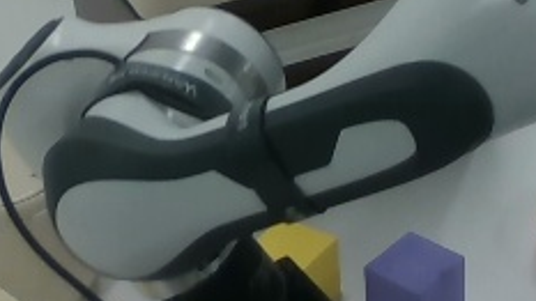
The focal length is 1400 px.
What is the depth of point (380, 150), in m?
0.67
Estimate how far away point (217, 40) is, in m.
0.80
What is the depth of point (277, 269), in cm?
92.1
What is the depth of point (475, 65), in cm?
65.0
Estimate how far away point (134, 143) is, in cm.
72.7
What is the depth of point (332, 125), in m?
0.67
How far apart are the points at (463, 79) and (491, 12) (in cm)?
3.3
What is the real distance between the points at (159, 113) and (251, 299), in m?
0.20
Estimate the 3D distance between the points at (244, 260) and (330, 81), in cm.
24.7
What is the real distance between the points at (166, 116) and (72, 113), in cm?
10.8
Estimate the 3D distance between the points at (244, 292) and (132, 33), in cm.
19.0
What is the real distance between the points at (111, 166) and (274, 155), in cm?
9.1
